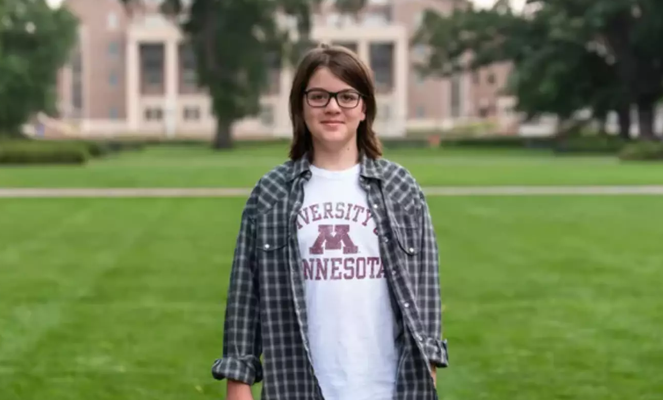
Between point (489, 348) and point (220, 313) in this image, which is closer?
point (489, 348)

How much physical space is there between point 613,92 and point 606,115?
313 cm

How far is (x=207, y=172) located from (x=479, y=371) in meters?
23.9

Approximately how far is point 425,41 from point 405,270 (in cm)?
5450

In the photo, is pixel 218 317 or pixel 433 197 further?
pixel 433 197

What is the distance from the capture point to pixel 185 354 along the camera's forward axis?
23.3 feet

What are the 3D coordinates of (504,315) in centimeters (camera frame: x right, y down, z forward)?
(147, 97, 839)

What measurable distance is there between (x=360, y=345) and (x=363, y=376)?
3.4 inches

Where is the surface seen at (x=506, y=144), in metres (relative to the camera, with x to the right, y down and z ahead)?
(10.20, -3.22, 57.65)

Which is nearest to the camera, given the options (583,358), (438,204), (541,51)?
(583,358)

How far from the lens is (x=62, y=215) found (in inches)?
664

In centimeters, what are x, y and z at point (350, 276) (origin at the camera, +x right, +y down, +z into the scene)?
(5, 21, 268)

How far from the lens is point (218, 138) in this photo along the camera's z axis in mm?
54557

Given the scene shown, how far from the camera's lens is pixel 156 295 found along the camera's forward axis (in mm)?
9389

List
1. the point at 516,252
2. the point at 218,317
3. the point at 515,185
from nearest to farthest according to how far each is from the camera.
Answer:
1. the point at 218,317
2. the point at 516,252
3. the point at 515,185

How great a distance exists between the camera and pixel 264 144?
63720 mm

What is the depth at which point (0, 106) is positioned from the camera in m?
54.5

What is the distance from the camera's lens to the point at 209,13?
5247 cm

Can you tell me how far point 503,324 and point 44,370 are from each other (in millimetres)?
3616

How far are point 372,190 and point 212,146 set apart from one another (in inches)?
2220

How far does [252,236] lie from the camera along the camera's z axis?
111 inches

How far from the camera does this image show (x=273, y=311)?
276 cm
